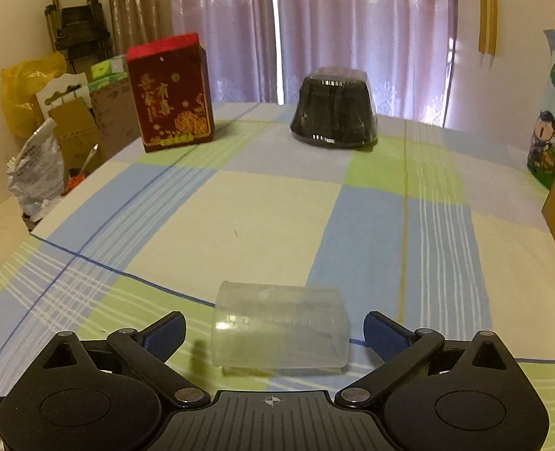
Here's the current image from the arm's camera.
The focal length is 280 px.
**Question:** Give the depth of the point at (x=392, y=98) relative to the camera. Report lengths in cm.
**Answer:** 115.5 cm

**Question:** Let me know the depth of the red gift box located at (x=171, y=97). Report lengths in cm.
**Answer:** 34.0 cm

**Question:** Taking 200 cm as the threshold, is the point at (x=424, y=88) beyond it from the camera? Return a boolean.
**Answer:** False

**Question:** Say the depth of the black domed container located at (x=334, y=110). Report lengths in cm.
**Answer:** 34.2 cm

